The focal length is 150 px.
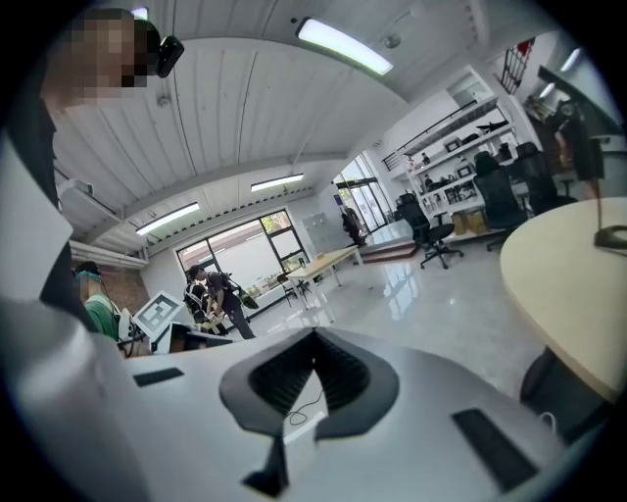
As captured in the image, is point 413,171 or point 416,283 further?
point 413,171

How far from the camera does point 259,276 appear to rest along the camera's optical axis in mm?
3968

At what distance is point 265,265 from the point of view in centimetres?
410.1

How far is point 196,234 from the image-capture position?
10.352 ft

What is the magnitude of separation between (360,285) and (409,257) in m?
1.13

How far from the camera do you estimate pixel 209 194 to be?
2347mm

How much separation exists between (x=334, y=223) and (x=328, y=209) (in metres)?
0.48

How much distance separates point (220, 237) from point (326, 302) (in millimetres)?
3276

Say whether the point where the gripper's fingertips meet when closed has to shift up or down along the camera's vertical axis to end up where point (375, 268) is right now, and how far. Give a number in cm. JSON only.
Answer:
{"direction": "down", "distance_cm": 19.2}

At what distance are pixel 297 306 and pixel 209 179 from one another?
2791 millimetres

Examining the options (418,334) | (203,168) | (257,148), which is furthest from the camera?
(257,148)

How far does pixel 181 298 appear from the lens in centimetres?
287.5

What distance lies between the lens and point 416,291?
5.048 ft

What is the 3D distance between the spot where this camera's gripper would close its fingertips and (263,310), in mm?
3999

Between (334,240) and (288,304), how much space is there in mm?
2294

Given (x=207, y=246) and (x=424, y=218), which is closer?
(x=424, y=218)

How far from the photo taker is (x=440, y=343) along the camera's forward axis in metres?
0.79

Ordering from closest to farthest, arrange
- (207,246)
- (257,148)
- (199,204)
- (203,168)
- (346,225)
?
(203,168), (257,148), (199,204), (207,246), (346,225)

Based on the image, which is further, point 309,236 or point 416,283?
point 309,236

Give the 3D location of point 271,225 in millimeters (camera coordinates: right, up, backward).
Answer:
(-1340, 941, -4276)

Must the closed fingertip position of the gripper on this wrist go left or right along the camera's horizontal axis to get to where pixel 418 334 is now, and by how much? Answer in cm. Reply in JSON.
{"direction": "right", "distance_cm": 84.1}

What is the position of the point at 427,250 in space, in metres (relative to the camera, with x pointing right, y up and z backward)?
(1.997, 0.109, -2.308)

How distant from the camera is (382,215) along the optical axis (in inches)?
220.41

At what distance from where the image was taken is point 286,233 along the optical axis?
175.91 inches

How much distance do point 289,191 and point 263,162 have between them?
1985mm

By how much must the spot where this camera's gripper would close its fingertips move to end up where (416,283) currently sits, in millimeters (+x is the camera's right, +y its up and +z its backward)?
(1294, -298, -1575)

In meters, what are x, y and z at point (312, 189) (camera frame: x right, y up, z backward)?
(-0.154, 2.229, -4.692)
